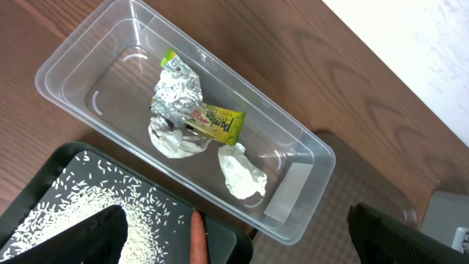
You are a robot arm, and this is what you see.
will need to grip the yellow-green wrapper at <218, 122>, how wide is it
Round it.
7cm
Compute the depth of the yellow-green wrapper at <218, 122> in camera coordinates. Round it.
32cm
